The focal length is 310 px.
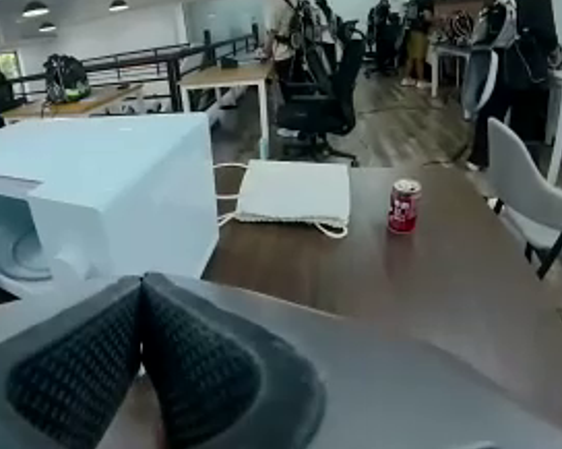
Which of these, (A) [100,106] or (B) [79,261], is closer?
(B) [79,261]

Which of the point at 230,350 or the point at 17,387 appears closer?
the point at 17,387

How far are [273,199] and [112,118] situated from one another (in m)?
0.39

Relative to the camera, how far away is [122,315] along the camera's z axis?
3.63 inches

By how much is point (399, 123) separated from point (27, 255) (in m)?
3.69

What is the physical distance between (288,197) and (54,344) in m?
0.67

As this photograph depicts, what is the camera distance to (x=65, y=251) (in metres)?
0.25

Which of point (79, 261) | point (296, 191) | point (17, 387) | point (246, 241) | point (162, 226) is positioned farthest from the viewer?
point (296, 191)

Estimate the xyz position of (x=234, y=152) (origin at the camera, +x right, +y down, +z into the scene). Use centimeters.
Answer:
(-40.9, -65.9, 288.6)

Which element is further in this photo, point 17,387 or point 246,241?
point 246,241

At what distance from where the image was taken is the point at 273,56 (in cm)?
281.4

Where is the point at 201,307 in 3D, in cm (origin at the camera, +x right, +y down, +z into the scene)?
(-2.1, 2.4, 9.1)

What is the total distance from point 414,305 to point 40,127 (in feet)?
2.28

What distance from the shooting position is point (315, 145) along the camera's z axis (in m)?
2.67

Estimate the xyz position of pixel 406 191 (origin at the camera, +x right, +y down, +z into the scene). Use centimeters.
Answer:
(22.7, -5.1, 60.4)

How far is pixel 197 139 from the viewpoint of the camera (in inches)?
16.84

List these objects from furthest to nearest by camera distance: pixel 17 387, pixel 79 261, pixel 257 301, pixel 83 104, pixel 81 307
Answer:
pixel 83 104, pixel 79 261, pixel 257 301, pixel 81 307, pixel 17 387

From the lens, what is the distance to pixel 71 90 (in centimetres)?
186.2

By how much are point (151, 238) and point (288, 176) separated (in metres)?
0.53

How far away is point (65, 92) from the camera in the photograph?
1830mm

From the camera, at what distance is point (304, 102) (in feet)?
7.68

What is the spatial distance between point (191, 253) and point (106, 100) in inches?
84.69

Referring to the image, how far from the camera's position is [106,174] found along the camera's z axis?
27.3cm
